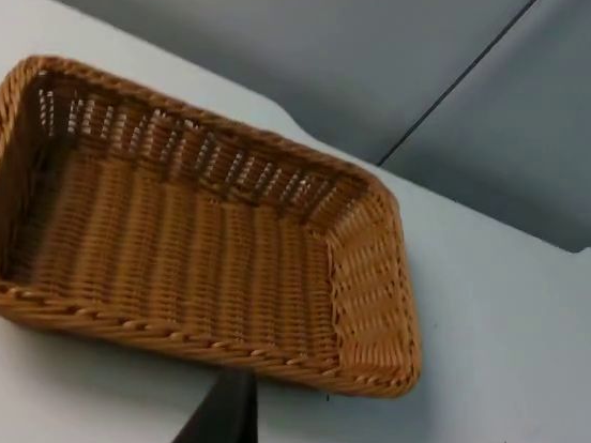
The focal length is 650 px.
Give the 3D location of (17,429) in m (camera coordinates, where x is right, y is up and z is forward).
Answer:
(-0.150, -0.113, 0.357)

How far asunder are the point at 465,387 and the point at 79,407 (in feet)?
1.029

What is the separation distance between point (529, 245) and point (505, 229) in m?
0.032

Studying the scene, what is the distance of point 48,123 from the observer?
470 millimetres

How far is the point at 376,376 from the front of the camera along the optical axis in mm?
422

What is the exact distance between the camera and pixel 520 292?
662 mm

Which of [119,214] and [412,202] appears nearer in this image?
[119,214]

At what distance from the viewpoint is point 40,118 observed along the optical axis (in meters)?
0.460

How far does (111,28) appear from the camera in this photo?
0.597 m

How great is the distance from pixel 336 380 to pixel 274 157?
0.630ft

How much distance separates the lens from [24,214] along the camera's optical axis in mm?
434

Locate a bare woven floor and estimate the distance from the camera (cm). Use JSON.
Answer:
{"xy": [179, 246], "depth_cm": 48.1}

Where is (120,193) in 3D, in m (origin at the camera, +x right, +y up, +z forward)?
(-0.129, 0.021, 0.484)

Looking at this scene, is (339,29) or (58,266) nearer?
(58,266)

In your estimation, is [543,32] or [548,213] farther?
[548,213]

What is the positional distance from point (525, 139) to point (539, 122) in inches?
1.00

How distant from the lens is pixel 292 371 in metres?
0.390

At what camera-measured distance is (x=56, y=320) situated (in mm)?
338
